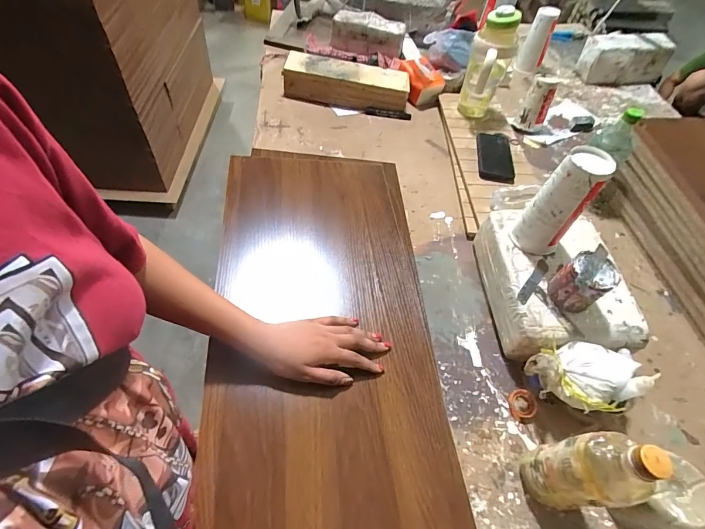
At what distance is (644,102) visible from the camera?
117.2 centimetres

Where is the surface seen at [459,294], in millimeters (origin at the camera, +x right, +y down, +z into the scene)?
(204, 58, 703)

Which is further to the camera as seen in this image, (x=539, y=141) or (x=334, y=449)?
(x=539, y=141)

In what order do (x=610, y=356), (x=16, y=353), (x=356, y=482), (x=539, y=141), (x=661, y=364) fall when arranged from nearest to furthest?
(x=16, y=353)
(x=356, y=482)
(x=610, y=356)
(x=661, y=364)
(x=539, y=141)

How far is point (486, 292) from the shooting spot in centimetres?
69.7

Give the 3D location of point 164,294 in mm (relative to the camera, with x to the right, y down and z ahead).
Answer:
(-225, 36, 425)

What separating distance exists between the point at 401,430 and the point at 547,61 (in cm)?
140.2

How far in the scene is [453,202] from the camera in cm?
84.6

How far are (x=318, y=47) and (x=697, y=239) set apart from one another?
3.686 feet

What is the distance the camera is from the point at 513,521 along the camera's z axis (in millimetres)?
486

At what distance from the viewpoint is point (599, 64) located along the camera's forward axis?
1.183 metres

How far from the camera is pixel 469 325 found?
2.166 feet

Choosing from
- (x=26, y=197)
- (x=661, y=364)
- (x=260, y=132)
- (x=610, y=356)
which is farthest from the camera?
(x=260, y=132)

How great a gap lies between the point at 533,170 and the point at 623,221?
23.5 cm

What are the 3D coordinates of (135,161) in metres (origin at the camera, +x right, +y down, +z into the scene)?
(-1.050, -0.495, 1.719)

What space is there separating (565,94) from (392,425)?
4.127ft

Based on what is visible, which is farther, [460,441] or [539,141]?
[539,141]

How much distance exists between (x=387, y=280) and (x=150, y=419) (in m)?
0.414

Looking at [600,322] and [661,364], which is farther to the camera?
[661,364]

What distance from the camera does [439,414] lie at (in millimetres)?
503

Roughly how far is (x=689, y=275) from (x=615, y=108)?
2.304 ft

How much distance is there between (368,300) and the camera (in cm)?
59.4

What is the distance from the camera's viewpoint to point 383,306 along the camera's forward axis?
593mm
